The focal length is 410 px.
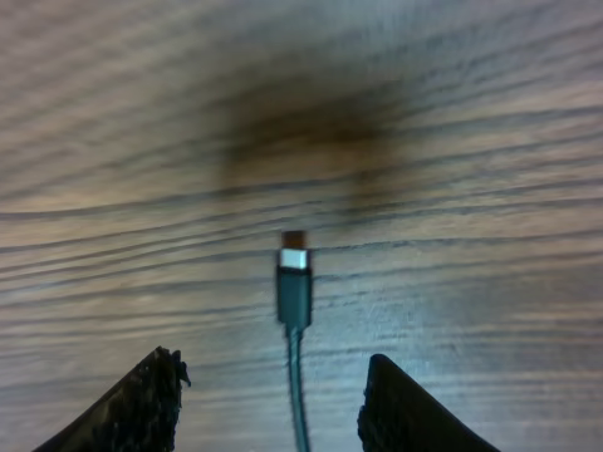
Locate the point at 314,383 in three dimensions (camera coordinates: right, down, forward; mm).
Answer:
(5, 57, 149)

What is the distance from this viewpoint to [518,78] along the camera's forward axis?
0.114 m

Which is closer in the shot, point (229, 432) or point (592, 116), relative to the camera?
point (592, 116)

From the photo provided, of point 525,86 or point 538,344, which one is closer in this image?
point 525,86

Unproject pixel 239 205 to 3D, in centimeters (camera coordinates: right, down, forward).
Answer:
(-2.0, -0.7, 12.9)

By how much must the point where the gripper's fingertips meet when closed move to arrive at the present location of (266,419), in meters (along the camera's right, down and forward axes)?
(-0.008, 0.040, 0.061)

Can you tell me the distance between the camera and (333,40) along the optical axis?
0.371 feet

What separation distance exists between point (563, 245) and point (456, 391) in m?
0.061

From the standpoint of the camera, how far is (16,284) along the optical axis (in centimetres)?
14.4

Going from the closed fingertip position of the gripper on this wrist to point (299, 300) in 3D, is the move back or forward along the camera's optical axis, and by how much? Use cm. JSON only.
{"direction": "forward", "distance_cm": 3.9}

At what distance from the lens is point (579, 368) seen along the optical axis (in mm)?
140

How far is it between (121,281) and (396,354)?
0.100 m

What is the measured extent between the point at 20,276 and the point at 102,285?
32mm

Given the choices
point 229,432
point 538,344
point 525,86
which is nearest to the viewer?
point 525,86

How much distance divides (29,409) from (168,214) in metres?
0.111

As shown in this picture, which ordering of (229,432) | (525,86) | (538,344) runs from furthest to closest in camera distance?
(229,432) > (538,344) > (525,86)

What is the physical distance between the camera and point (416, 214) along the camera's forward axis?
0.416ft

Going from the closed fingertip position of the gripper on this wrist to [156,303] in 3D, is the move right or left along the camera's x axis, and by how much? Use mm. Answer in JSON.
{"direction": "left", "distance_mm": 46}

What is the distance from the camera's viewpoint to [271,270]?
136 mm

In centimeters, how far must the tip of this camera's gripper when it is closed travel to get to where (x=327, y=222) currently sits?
5.2

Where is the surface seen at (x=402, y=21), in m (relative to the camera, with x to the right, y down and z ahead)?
(0.027, -0.055, 0.111)

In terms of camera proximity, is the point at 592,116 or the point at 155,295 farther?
the point at 155,295

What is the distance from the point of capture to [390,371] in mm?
83

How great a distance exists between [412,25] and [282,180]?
0.056 m

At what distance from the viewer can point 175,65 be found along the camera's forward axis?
0.117m

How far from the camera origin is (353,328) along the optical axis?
0.141m

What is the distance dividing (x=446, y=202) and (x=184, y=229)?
83 mm
